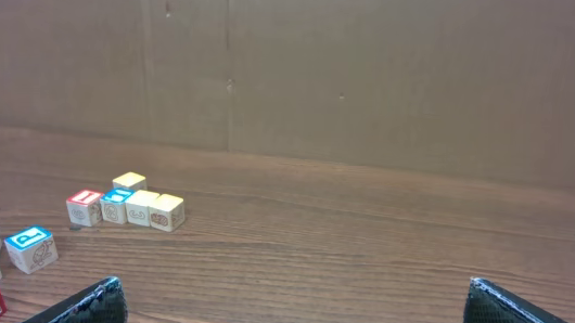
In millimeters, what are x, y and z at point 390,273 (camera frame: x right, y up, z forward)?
(111, -121, 375)

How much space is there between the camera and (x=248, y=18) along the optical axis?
21.65 inches

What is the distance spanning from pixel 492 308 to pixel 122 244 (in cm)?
39.1

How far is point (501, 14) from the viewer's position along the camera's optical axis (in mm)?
503

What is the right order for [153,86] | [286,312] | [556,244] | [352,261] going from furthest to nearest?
1. [153,86]
2. [556,244]
3. [352,261]
4. [286,312]

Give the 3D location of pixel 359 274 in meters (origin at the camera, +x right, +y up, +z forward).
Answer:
(0.077, -0.121, 0.370)

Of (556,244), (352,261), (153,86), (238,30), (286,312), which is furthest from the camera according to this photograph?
(153,86)

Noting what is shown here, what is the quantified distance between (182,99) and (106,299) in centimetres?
56.7

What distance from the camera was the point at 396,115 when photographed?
582mm

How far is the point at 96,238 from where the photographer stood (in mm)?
395

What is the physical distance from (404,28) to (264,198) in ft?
1.076

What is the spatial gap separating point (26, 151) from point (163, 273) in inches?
16.27

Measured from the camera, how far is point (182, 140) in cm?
65.0

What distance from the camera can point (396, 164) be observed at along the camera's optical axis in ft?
2.029

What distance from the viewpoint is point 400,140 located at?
0.599 meters

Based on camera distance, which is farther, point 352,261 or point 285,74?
point 285,74

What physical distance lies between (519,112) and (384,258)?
35.9 centimetres

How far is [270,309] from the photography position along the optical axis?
1.051ft

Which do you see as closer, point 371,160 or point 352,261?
point 352,261

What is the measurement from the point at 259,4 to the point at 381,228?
1.228 feet

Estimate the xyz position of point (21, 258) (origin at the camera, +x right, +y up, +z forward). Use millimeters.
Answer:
(-254, -93, 334)

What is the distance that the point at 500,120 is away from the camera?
565mm

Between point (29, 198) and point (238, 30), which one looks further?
point (238, 30)
